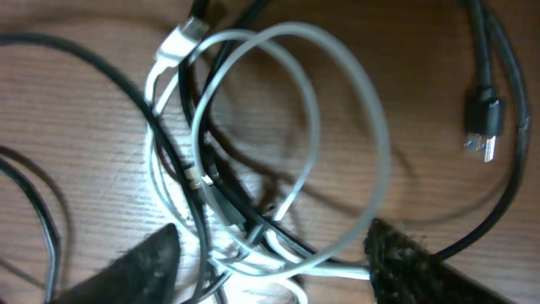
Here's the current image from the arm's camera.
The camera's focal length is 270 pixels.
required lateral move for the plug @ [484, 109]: right
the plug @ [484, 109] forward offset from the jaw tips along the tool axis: 5.1 centimeters
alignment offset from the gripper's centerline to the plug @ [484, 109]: 10.0 centimeters right / 3.6 centimeters up
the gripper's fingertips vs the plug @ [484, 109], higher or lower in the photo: lower
